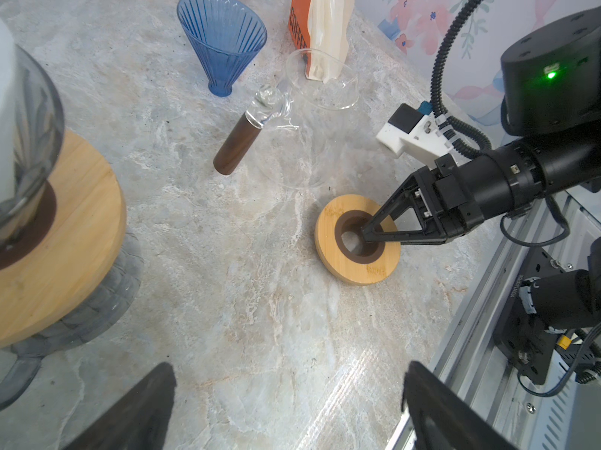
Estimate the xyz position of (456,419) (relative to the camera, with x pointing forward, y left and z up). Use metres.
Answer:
(0.068, -0.041, -0.048)

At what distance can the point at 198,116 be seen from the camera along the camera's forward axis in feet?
1.033

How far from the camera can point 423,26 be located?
56.0 centimetres

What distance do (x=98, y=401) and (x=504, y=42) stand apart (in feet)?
2.461

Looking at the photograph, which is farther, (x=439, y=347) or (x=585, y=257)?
(x=585, y=257)

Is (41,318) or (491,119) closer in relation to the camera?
(41,318)

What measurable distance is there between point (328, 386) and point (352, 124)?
1.111ft

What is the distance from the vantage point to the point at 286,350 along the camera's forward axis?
0.239 meters

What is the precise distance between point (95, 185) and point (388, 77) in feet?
1.693

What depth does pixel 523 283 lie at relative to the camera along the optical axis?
0.369 metres

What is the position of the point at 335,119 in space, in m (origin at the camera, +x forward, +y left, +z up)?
(0.394, -0.052, 0.151)

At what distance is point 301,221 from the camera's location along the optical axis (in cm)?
30.2

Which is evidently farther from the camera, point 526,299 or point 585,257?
point 585,257

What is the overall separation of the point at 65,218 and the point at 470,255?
44.4 centimetres

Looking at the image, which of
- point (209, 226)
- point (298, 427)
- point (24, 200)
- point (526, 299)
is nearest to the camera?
point (24, 200)

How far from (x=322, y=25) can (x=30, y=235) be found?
0.407 meters

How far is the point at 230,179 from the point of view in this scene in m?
0.293

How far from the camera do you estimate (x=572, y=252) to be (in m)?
0.449

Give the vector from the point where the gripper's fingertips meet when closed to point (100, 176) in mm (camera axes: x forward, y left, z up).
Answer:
(50, 112, 79)

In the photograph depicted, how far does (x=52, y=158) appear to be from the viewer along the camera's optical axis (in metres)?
0.089

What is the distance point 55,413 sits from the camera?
171 millimetres

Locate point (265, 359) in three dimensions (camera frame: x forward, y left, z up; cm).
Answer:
(22.9, 3.3, -11.6)

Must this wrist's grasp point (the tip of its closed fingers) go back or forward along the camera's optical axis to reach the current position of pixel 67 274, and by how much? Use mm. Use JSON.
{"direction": "forward", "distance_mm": 26}

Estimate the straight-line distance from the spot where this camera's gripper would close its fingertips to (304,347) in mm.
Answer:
164

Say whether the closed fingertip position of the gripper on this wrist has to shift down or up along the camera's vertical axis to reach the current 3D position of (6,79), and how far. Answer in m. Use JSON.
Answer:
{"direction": "up", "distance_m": 0.094}

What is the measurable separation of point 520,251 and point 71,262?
0.542 metres

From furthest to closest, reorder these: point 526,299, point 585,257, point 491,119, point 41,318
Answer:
point 491,119, point 585,257, point 526,299, point 41,318
